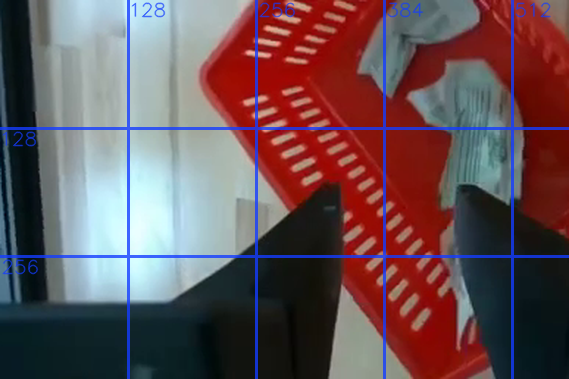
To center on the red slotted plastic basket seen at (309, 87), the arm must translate left.
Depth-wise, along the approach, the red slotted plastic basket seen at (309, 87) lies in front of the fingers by 0.127 metres.
